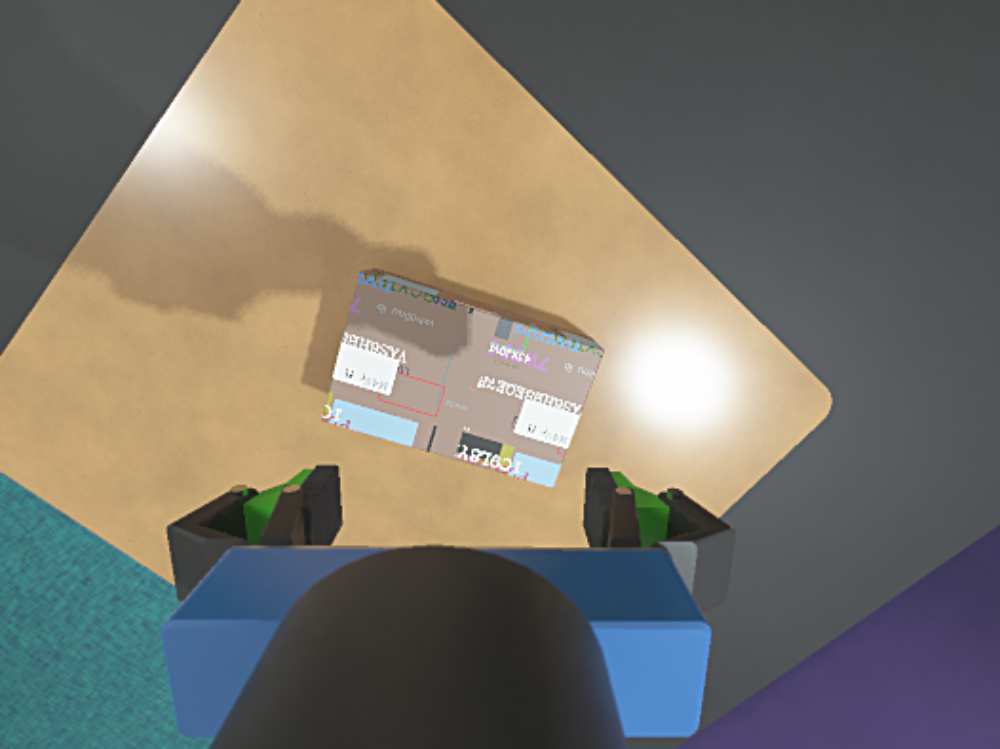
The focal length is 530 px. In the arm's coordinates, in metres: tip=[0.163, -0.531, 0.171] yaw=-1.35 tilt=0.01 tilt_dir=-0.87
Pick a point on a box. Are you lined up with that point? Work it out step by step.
Box: at (461, 377)
Going straight down, the gripper lands at: (474, 398)
Error right in the picture ≈ -0.008 m
Error up in the picture ≈ 0.012 m
Picture right, in the arm's axes = (cos(yaw), sin(yaw)) = (cos(-1.35), sin(-1.35)) = (0.219, -0.976)
Picture up, in the arm's axes = (-sin(yaw), cos(yaw)) = (0.976, 0.219)
Move = error right × picture right + error up × picture up = -0.008 × (0.219, -0.976) + 0.012 × (0.976, 0.219) = (0.010, 0.010) m
New position = tip + move = (0.163, -0.531) + (0.010, 0.010) = (0.173, -0.521) m
Length of the move = √(0.010² + 0.010²) = 0.014 m
Lined up (within 0.02 m)? 0.014 < 0.02, so yes
